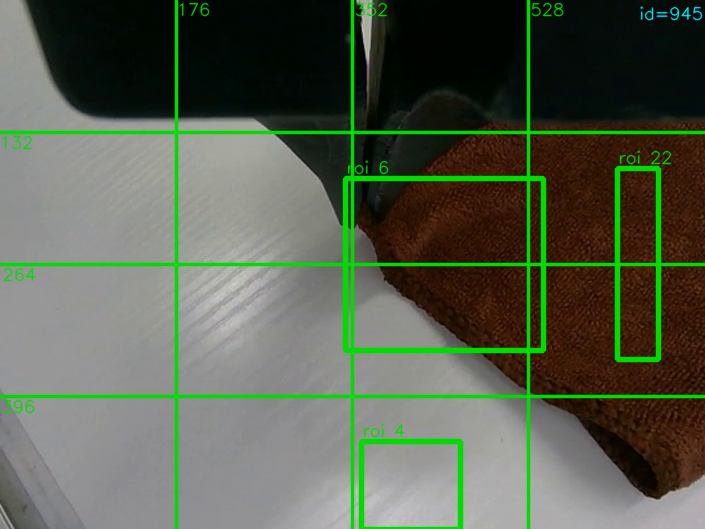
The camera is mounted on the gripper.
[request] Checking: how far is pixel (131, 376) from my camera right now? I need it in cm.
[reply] 15.6
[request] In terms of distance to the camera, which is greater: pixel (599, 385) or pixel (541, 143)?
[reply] pixel (541, 143)
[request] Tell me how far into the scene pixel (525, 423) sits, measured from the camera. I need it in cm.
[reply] 14.4
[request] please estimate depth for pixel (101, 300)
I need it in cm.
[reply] 16.4
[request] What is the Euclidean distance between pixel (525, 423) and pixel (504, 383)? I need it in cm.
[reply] 1.2
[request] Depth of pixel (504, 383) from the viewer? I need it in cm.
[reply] 14.8
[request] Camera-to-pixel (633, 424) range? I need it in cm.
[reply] 13.2
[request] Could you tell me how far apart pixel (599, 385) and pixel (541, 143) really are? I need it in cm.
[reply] 7.9
